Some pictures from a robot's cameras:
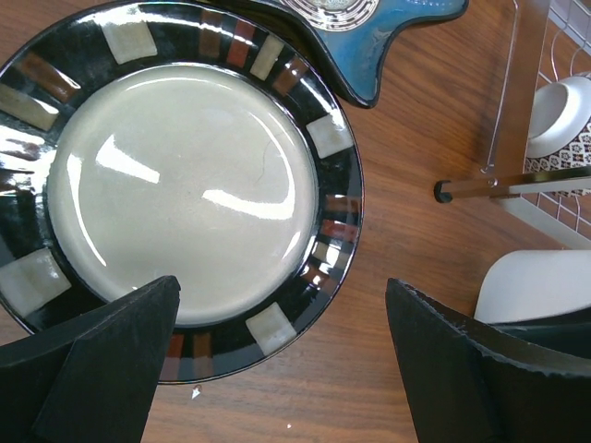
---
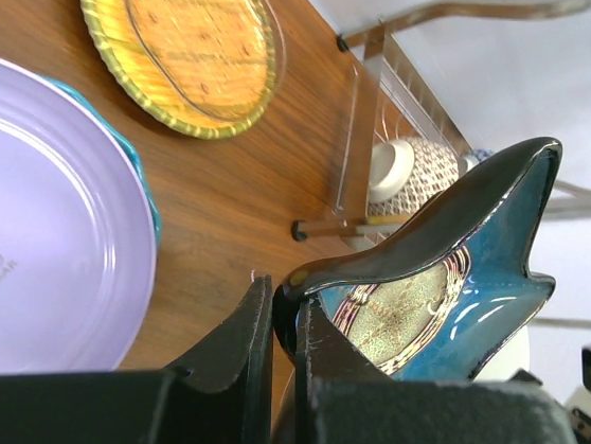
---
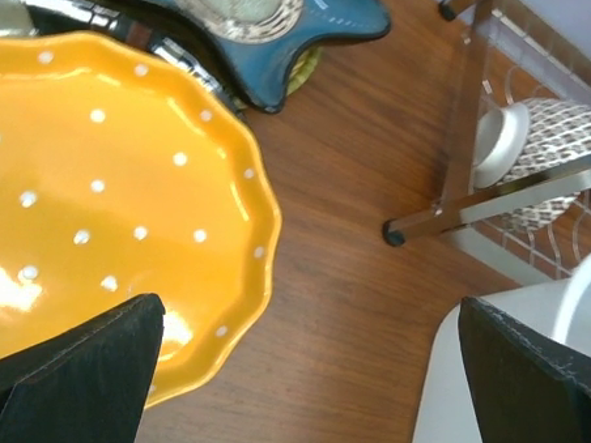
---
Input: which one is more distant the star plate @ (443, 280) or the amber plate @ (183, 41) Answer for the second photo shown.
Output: My answer is the amber plate.
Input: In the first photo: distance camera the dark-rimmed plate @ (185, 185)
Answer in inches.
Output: Its depth is about 8.7 inches.
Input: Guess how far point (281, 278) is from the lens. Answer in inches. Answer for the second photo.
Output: 16.6 inches, roughly.
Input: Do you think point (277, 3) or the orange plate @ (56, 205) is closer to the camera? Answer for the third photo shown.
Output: It looks like the orange plate @ (56, 205) is nearer.
